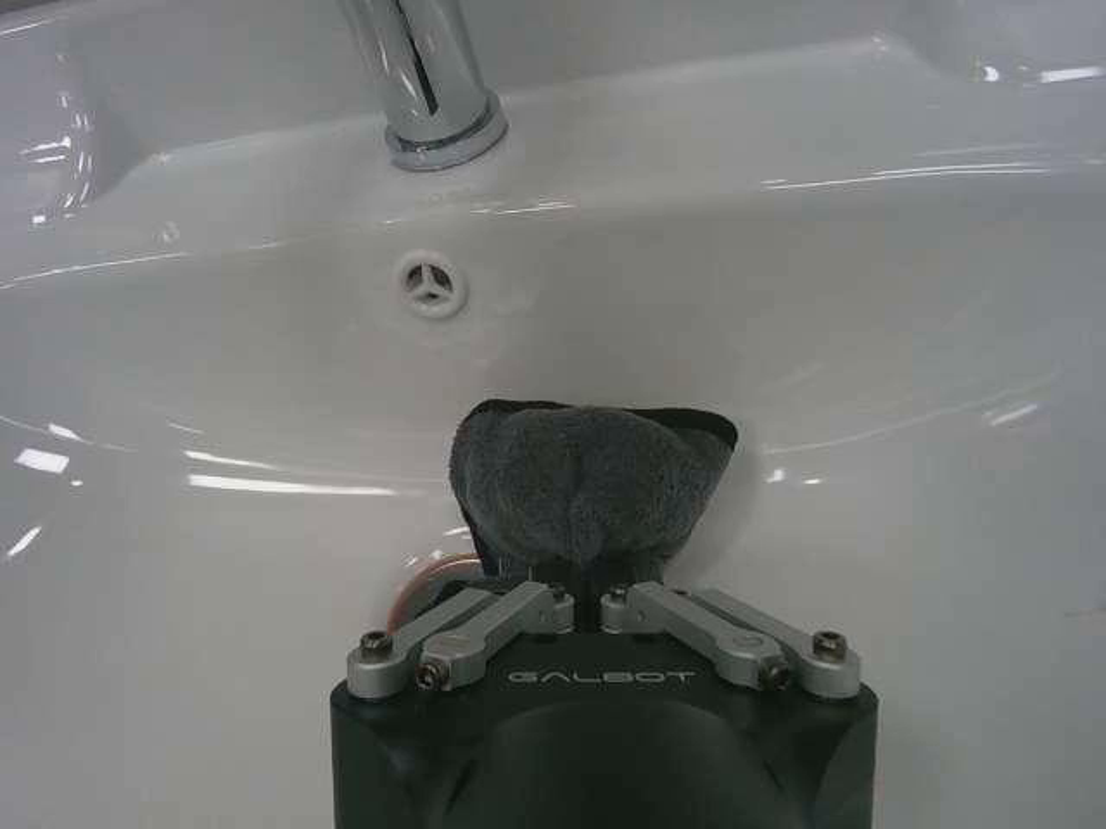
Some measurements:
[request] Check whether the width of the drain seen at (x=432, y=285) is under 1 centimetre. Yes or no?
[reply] no
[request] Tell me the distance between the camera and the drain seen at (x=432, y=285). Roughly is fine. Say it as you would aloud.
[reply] twenty-five centimetres
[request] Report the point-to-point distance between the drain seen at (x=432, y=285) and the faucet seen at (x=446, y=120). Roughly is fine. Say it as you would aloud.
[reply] six centimetres
